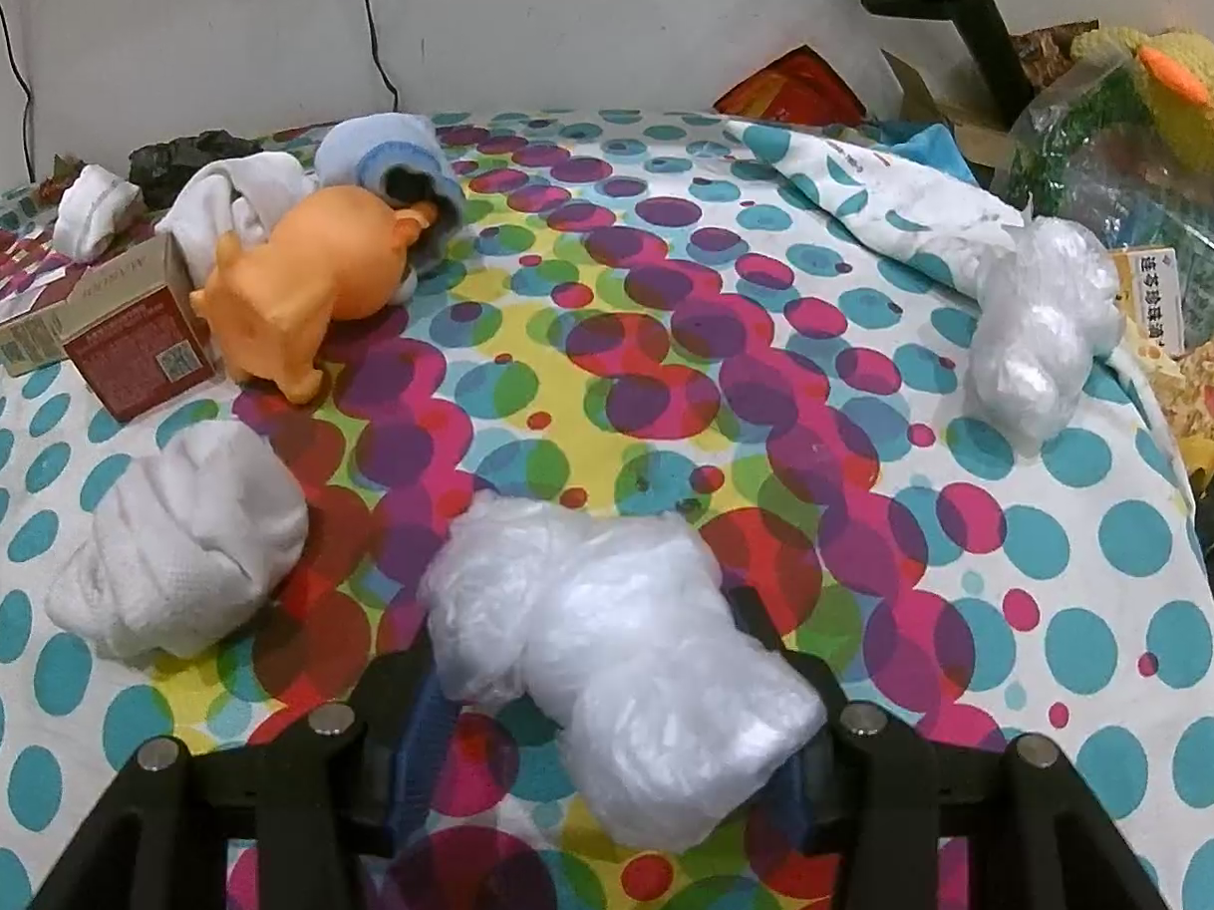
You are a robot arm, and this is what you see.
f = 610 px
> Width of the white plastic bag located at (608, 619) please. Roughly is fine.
around 4cm
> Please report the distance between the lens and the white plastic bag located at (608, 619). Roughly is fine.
around 9cm
